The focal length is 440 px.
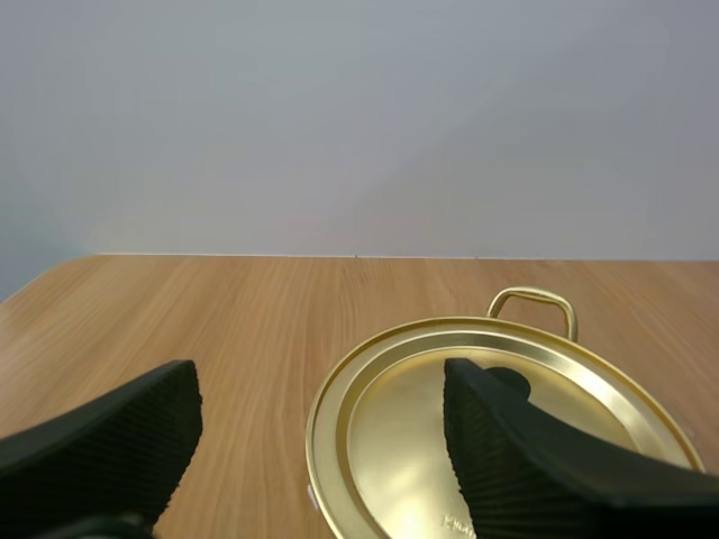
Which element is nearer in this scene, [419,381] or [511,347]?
[419,381]

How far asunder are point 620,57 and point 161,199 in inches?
18.92

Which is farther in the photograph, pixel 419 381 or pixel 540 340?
pixel 540 340

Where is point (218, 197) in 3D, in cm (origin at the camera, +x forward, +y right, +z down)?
(47.1, -16.1, -7.7)

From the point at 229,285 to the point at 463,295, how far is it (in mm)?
237

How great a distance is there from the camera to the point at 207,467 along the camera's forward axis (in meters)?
0.262

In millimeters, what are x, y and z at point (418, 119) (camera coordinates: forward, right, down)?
(430, 50, -147)

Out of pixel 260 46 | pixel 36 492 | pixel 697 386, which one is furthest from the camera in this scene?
pixel 260 46

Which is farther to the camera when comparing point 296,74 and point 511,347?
point 296,74

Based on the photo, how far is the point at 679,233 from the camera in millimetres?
486

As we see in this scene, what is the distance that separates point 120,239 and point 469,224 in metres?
0.396

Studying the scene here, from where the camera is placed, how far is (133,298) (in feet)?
1.401

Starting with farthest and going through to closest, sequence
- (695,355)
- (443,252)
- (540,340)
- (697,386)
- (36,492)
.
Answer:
(443,252)
(695,355)
(697,386)
(540,340)
(36,492)

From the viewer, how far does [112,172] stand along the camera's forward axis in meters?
0.459

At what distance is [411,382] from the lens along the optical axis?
0.230m

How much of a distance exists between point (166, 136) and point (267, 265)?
0.548 feet

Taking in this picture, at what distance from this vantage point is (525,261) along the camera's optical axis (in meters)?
0.499

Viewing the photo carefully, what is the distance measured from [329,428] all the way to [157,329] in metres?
0.247

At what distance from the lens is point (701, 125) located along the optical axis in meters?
0.431

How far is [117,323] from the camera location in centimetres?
38.9

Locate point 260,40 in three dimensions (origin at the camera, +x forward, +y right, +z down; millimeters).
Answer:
(396, -98, -208)

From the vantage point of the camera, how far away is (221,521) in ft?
0.763

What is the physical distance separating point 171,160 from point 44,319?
0.193 meters
